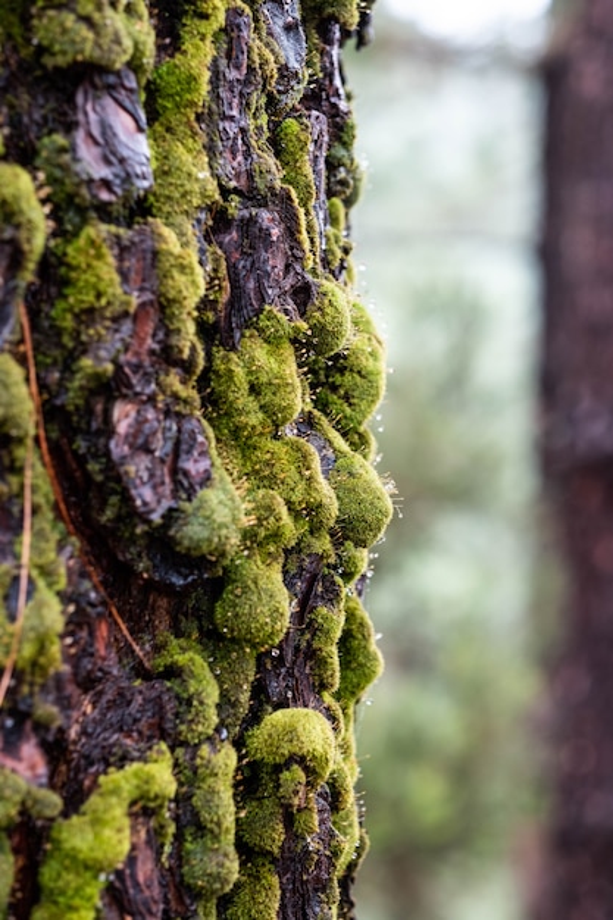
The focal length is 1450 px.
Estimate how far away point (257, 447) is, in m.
0.597
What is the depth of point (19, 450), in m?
0.508
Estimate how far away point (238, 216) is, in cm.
58.8
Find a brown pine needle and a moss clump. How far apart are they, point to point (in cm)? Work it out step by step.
Brown pine needle: at (58, 487), depth ~ 52.7 cm
Moss clump: at (212, 826), depth ~ 55.6 cm
Difference in the image plane ~ 14.1 cm
Depth difference = 55.6 - 52.7 = 2.9 cm
Straight-line distance = sqrt(difference in the image plane**2 + depth difference**2) = sqrt(14.1**2 + 2.9**2) = 14.4 cm
